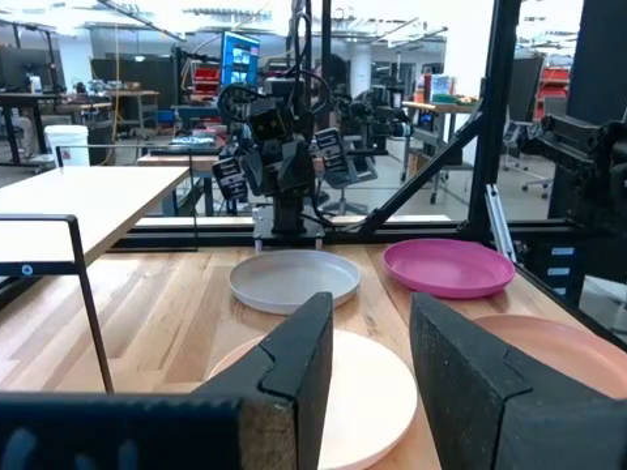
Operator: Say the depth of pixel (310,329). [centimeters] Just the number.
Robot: 8.1
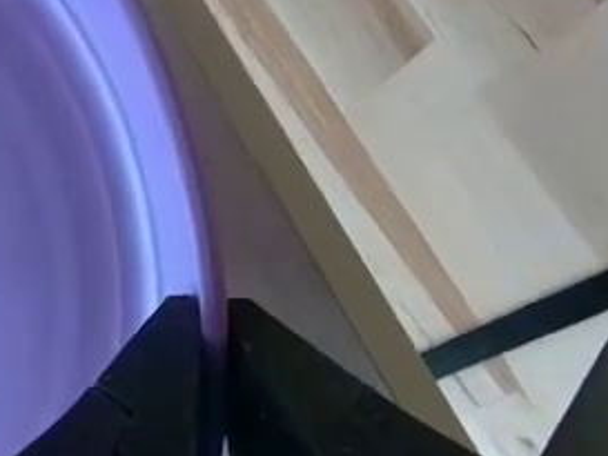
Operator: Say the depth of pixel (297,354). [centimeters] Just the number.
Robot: 8.6
